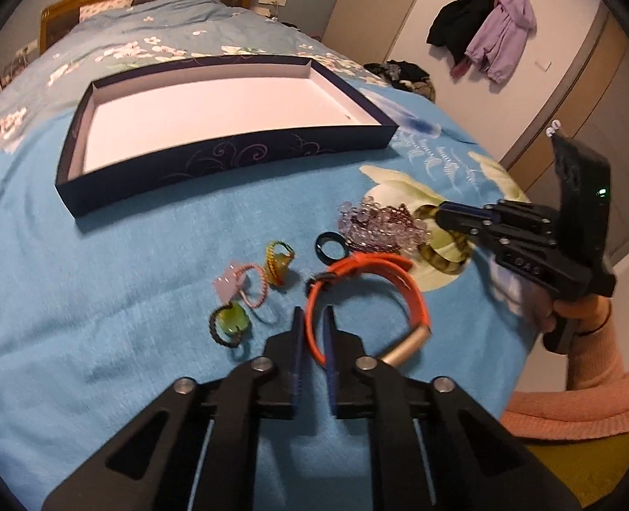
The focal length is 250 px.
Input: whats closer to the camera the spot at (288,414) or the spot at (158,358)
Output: the spot at (288,414)
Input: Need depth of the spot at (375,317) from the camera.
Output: about 5.6 in
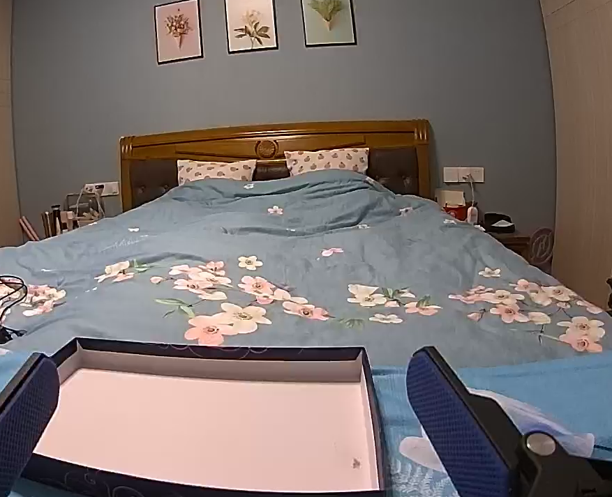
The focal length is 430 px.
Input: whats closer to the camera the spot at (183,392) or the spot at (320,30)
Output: the spot at (183,392)
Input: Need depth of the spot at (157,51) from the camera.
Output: about 90.6 in
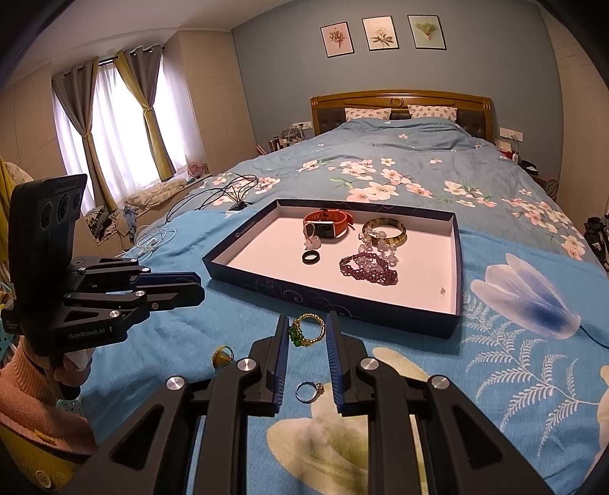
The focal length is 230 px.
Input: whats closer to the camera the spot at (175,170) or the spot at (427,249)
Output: the spot at (427,249)
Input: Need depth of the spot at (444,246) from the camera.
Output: about 10.5 in
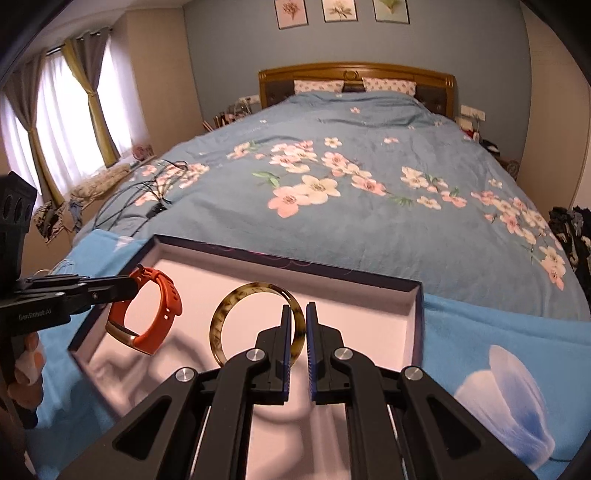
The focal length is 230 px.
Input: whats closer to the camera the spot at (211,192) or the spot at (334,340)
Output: the spot at (334,340)
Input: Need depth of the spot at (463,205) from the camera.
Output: about 17.0 in
